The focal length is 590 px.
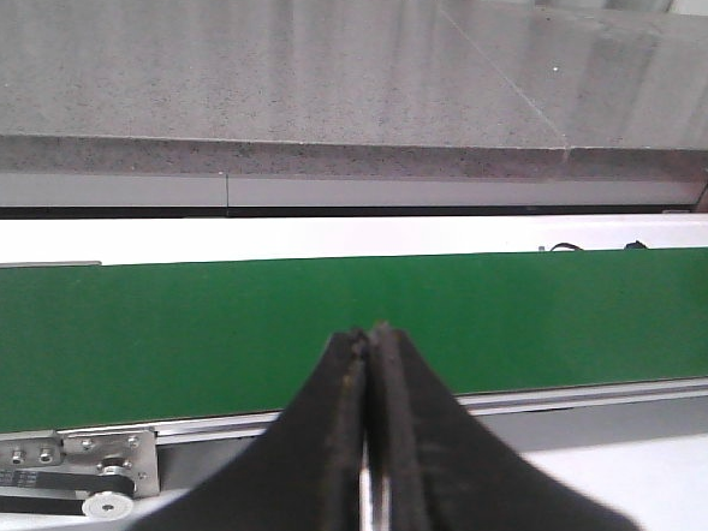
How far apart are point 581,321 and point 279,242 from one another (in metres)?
0.309

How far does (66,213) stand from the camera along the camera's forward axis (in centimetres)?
62.3

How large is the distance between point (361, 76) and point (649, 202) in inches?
15.75

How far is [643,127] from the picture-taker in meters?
0.715

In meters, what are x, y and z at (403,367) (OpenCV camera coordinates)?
(0.008, 0.017, 0.100)

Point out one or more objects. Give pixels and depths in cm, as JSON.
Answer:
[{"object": "green belt", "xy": [339, 321], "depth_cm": 43.6}]

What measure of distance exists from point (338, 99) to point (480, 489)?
26.43 inches

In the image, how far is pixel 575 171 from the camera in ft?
2.204

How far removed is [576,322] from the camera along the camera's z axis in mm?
458

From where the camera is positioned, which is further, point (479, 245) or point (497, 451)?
point (479, 245)

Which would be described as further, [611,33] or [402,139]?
[611,33]

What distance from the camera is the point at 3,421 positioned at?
0.348m

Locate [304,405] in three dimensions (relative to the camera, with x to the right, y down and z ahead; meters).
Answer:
(-0.007, 0.021, 0.089)

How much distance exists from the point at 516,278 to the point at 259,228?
0.923 feet

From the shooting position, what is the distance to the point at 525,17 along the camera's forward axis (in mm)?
1110

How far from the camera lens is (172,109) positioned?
24.63 inches

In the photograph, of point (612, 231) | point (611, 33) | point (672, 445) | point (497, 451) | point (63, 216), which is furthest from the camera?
point (611, 33)

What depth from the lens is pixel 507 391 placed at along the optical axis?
0.400 metres
